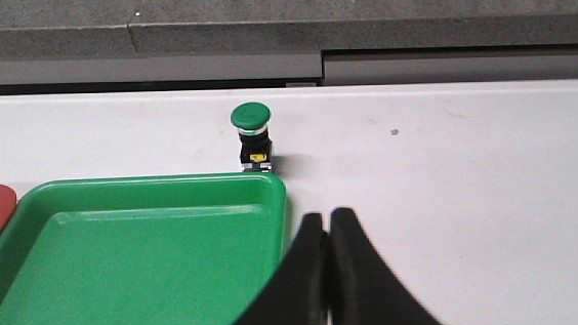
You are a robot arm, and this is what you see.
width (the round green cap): 3.7 centimeters
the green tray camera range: 43.8 centimeters
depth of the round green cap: 47.8 centimeters
